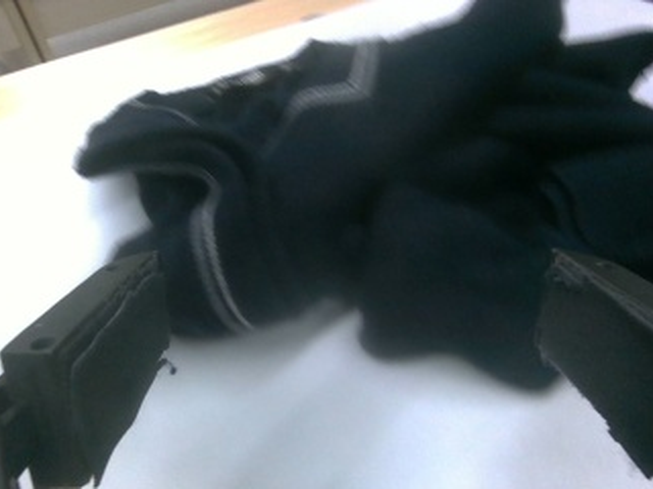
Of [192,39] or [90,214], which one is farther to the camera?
[192,39]

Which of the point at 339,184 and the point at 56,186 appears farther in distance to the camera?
the point at 56,186

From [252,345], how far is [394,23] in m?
0.319

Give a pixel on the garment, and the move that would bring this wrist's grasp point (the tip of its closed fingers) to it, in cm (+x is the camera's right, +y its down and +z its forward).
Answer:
(447, 172), offset (4.5, -3.8, 7.3)

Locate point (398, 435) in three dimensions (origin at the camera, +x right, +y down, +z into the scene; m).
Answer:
(0.026, 0.068, 0.160)

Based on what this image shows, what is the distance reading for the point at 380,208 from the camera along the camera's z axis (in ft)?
0.585

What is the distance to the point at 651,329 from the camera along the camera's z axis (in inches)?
2.82

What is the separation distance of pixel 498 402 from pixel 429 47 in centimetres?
14.5

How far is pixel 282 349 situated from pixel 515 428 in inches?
3.60

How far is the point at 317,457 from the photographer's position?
0.153m

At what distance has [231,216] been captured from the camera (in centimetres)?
16.4

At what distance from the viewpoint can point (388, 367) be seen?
17.6cm

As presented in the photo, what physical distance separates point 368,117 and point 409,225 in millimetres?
46

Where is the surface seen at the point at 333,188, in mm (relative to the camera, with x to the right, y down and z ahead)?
(3, -22, 172)

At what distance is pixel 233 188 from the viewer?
16.6cm

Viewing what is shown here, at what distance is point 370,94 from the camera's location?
17.9 cm

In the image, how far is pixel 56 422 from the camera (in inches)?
2.36

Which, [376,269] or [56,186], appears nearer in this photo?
[376,269]
